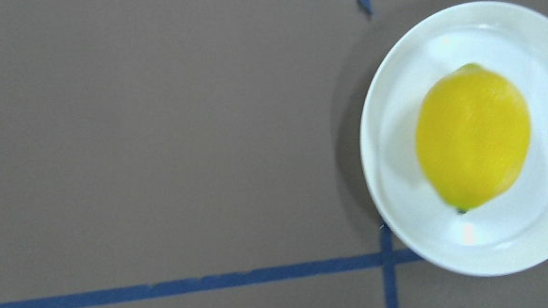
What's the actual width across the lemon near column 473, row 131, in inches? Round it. Just about 3 in.
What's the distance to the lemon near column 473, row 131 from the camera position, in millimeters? Depth: 262 mm.
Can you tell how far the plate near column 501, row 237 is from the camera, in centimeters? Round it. Maybe 31 cm.
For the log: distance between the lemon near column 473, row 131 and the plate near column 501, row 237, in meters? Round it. My estimate is 0.10 m.
